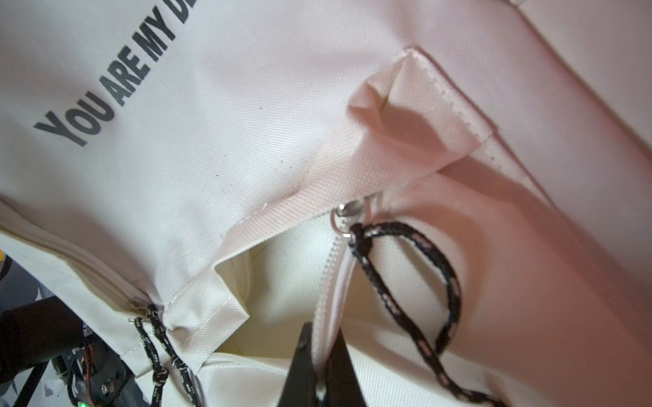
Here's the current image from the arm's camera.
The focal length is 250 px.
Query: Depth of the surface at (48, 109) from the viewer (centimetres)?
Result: 14.3
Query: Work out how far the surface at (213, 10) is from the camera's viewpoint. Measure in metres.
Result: 0.118
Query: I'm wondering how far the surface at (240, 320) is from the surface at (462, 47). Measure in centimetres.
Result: 14.9
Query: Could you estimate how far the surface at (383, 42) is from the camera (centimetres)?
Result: 9.0
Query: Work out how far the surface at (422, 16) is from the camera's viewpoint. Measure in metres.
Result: 0.086
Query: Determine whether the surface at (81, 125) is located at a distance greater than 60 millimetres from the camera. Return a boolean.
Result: True
